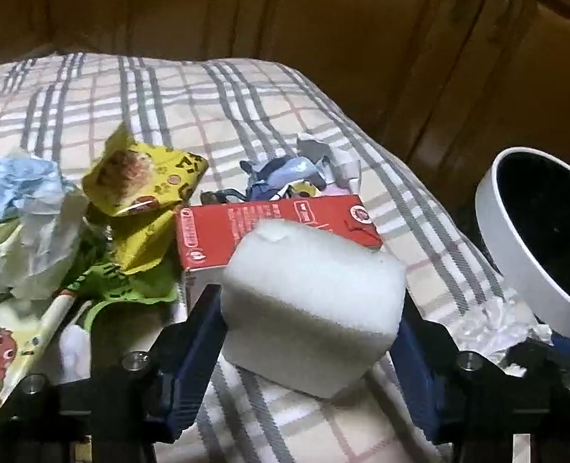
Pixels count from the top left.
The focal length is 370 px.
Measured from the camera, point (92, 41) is 98.0 centimeters away.
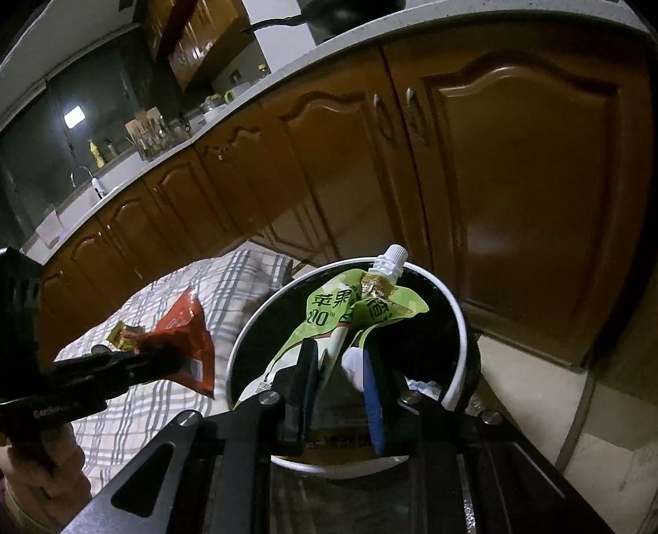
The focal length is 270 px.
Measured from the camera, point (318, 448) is 9.9 centimeters away.
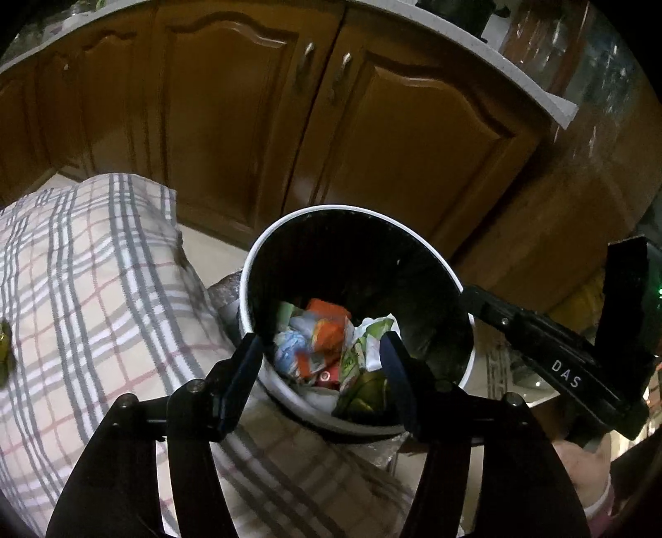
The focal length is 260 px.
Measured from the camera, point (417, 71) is 32.5 centimeters away.
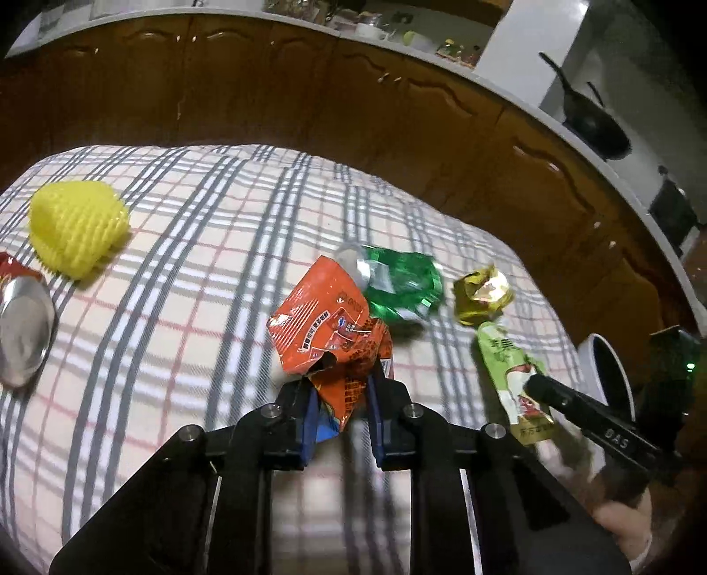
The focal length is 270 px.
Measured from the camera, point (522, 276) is 34.7 centimeters away.
